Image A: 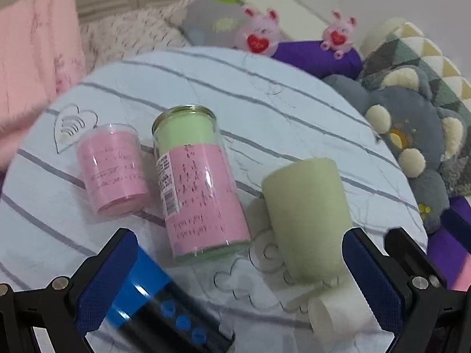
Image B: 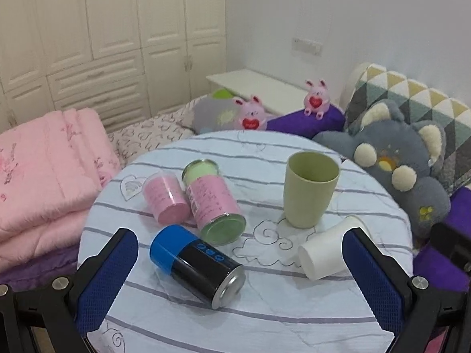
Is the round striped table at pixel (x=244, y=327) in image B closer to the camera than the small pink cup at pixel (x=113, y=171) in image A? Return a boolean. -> false
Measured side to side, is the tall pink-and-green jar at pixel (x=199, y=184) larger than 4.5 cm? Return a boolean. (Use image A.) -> true
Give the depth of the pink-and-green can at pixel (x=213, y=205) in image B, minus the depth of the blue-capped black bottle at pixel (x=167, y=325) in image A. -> 20 cm
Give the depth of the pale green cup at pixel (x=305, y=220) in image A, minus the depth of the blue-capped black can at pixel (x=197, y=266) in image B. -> -6 cm
